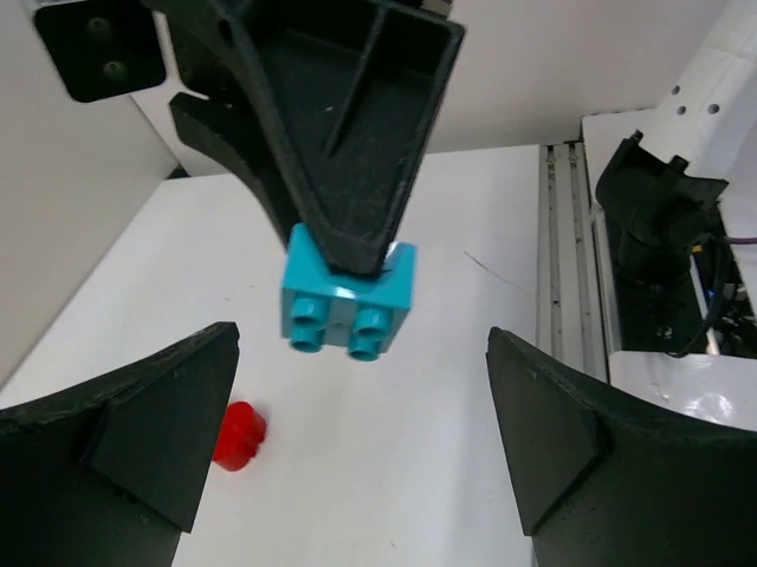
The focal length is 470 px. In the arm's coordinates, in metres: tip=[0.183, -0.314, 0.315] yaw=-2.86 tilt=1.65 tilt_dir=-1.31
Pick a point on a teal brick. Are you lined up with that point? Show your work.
Teal brick: at (345, 305)
Spot straight below the gripper: (359, 339)
Error right in the image: about 0.008 m (measured parallel to the ground, though from here the point appears left of the landing spot)
Error up in the image: about -0.016 m (measured parallel to the ground, though from here the point appears above the landing spot)
Image right, in the arm's axes = (cos(yaw), sin(yaw)) = (cos(-2.86), sin(-2.86)) = (-0.961, -0.278)
Image up, in the arm's axes = (-sin(yaw), cos(yaw)) = (0.278, -0.961)
Move = error right * image right + error up * image up = 0.008 * (-0.961, -0.278) + (-0.016) * (0.278, -0.961) = (-0.012, 0.013) m
Goal = tip + move = (0.183, -0.314) + (-0.012, 0.013) = (0.171, -0.301) m
Length of the move = sqrt((-0.012)^2 + 0.013^2) = 0.018 m
Lined up (within 0.02 m)? 0.018 < 0.02, so yes
